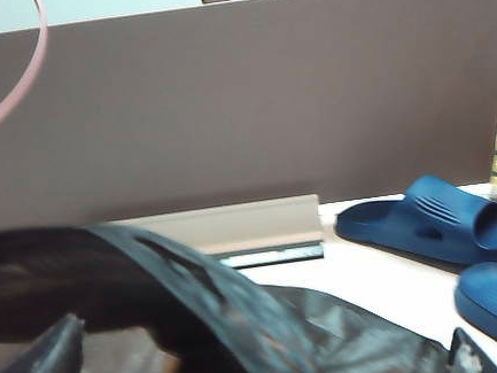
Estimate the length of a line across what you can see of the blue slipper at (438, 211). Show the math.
Physical size ≈ 9.9 cm
Edge pixels: (428, 256), (445, 181)
Apparent size = √((445 − 428)² + (256 − 181)²) = 77 px
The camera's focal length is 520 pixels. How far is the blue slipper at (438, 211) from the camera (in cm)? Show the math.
Distance from the camera = focal length × physical size / apparent size = 520 × 9.9 / 77 = 66.9 cm
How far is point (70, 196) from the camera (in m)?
0.808
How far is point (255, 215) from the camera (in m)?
0.776
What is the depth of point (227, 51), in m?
0.746
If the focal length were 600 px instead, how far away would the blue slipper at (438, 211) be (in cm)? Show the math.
Distance from the camera = focal length × physical size / apparent size = 600 × 9.9 / 77 = 77.1 cm
